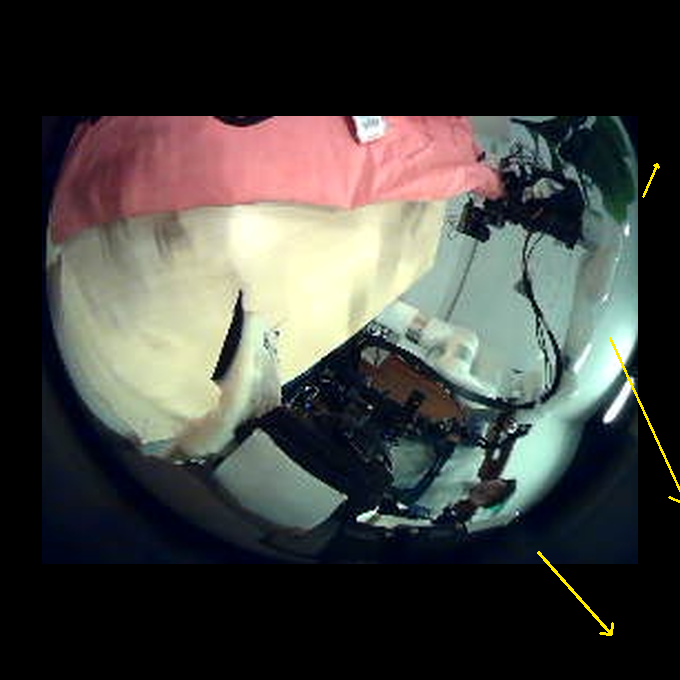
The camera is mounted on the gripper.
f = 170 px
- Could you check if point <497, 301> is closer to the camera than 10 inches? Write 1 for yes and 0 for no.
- 0
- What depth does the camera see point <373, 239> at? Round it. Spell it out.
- ten inches
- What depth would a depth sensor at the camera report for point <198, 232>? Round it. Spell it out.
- four inches
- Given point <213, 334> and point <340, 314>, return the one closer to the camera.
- point <213, 334>
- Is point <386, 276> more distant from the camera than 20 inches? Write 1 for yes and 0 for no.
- 0
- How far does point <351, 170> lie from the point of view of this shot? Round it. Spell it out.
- four inches
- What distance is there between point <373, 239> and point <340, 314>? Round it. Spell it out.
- six inches
